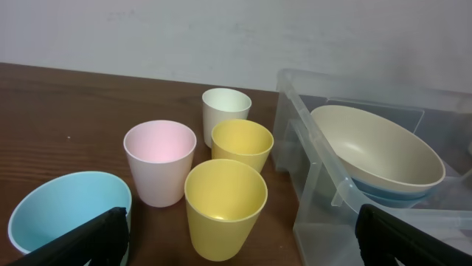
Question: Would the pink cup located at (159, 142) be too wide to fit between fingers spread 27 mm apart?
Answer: yes

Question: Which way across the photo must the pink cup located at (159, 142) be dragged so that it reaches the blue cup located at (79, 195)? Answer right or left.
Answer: left

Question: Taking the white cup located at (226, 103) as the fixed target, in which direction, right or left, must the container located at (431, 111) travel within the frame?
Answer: left

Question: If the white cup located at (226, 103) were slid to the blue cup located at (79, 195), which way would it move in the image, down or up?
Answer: down

